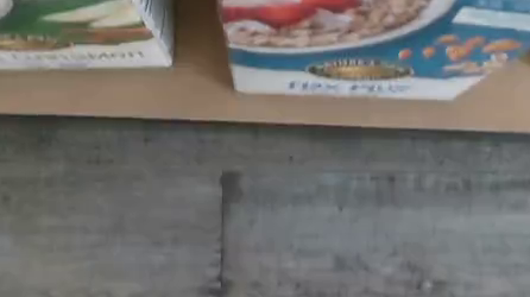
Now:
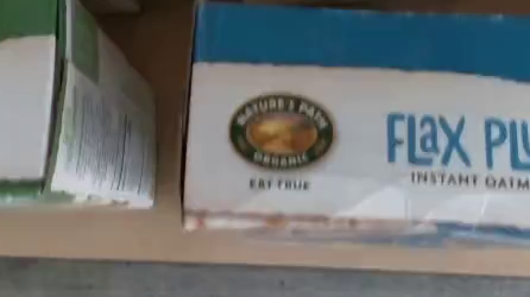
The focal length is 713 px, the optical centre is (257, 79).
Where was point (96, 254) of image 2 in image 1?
[119, 112]
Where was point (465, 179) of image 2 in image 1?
out of view
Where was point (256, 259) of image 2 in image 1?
[268, 117]
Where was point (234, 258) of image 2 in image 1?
[248, 115]
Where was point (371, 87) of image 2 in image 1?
out of view
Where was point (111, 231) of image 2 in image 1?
[132, 90]
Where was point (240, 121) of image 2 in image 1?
out of view
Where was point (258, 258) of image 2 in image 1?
[271, 115]
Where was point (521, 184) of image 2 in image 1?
out of view
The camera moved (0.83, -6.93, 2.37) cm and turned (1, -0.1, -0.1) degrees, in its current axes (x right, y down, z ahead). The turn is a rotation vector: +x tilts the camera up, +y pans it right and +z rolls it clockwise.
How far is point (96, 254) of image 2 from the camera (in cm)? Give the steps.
In image 1: (119, 112)
Lens distortion: small
With the camera's turn undone = (119, 112) rotated by (-1, 0.1, 0.1) degrees = (120, 124)
Parallax in y = 124 - 254 = -130 px
Pixels from centre = 124 - 79 = 45 px
Depth = (focal length · move down - pixels from centre · move ahead) / parallax = (713 · (-6.93) - 45 · 2.37) / (-130) = (-4941.09 - 106.65) / (-130) = -5047.74 / (-130) = 38.8 cm
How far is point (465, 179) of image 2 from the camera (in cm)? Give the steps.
In image 1: out of view, so can't triangulate
Estimated depth ≈ 19.5 cm
